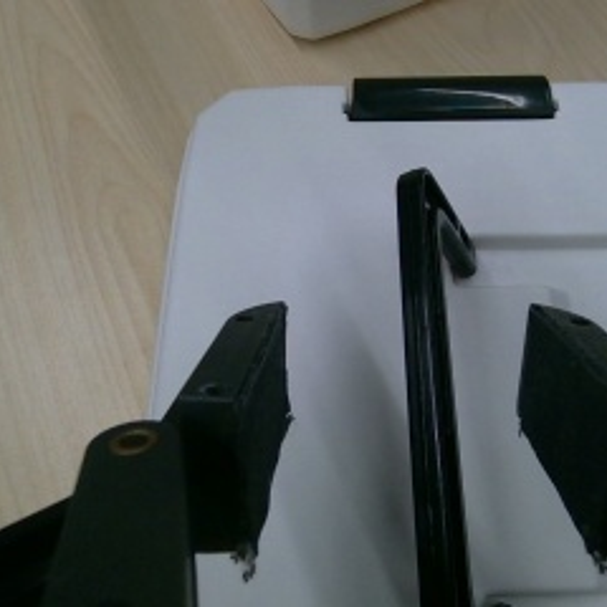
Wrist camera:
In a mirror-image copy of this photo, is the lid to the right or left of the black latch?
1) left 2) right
2
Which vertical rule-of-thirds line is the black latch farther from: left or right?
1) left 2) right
1
